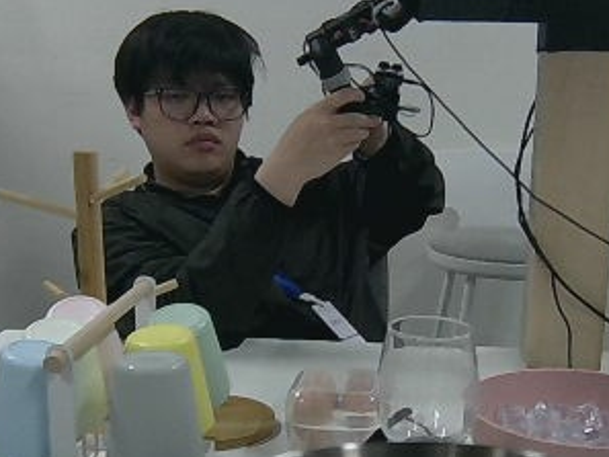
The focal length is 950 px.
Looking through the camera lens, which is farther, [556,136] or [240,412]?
[556,136]

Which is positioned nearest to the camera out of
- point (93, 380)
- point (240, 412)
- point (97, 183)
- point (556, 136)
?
point (93, 380)

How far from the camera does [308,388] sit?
37.52 inches

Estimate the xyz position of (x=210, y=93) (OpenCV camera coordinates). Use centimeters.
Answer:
(-13.1, -18.8, 136.8)

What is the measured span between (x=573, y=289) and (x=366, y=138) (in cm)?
31.9

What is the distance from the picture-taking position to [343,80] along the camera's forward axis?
1212 mm

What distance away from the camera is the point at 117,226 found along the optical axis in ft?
4.554

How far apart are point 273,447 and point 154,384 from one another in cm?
28.7

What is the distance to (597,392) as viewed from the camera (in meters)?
0.874

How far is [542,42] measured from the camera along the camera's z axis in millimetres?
1159

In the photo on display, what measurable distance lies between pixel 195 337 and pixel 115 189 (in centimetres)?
21.0

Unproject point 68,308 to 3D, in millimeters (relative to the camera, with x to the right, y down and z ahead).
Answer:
(-208, 71, 846)

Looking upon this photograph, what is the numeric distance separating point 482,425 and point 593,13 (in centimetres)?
58.0

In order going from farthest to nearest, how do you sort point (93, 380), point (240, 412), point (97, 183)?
1. point (240, 412)
2. point (97, 183)
3. point (93, 380)

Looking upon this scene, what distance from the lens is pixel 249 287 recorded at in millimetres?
1220

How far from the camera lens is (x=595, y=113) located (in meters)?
1.143

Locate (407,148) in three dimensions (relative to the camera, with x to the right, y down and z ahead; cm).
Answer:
(14.7, -11.4, 138.1)

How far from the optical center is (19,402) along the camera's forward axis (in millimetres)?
699

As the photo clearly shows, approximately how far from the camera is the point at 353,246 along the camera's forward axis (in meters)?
1.473

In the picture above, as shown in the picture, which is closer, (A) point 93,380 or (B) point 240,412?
(A) point 93,380

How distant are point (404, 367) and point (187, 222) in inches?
30.96

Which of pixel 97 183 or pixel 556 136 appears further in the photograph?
pixel 556 136

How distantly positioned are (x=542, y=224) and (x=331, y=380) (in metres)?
0.361
